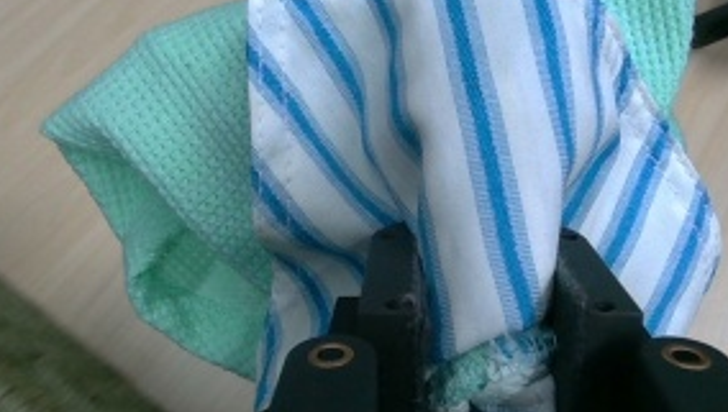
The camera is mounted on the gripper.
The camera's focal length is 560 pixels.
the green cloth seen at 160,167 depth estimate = 12 cm
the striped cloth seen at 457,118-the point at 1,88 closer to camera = the striped cloth seen at 457,118
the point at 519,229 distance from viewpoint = 8 cm
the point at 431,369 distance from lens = 9 cm
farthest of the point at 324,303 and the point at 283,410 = the point at 324,303
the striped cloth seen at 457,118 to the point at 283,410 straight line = 5 cm
